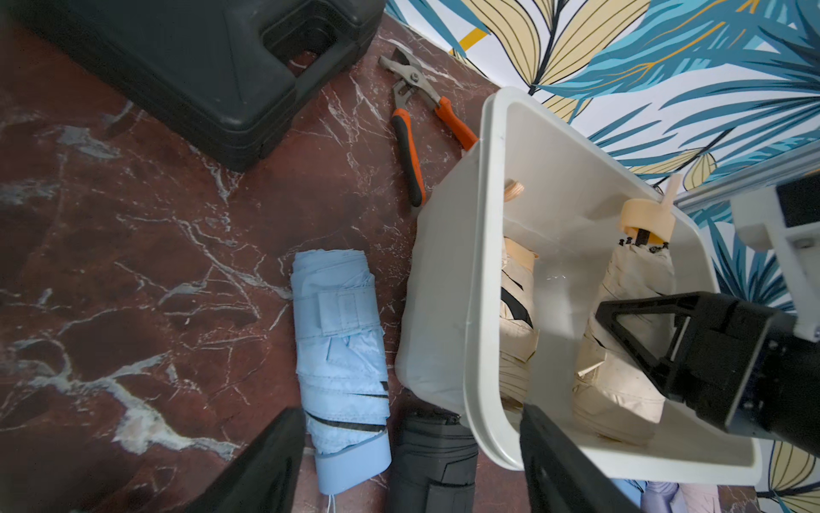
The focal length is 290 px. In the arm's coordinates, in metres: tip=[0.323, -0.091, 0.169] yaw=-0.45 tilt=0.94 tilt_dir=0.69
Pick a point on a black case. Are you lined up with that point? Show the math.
Black case: pixel (194, 57)
Spot straight below the gripper: (317, 393)
Error right in the image ~ -0.107 m
Error up in the image ~ 0.190 m
Image right, in the arm's axes = (cos(yaw), sin(yaw)) = (cos(-0.45), sin(-0.45)) = (0.900, -0.435)
Image up, in the arm's axes = (-sin(yaw), cos(yaw)) = (0.435, 0.900)
Move = error right * image right + error up * image up = -0.107 * (0.900, -0.435) + 0.190 * (0.435, 0.900) = (-0.014, 0.218) m
Goal = tip + move = (0.323, -0.091) + (-0.014, 0.218) = (0.309, 0.127) m
Distance to move = sqrt((-0.014)**2 + 0.218**2) = 0.218 m
Lined up (within 0.02 m)? 0.218 >= 0.02, so no
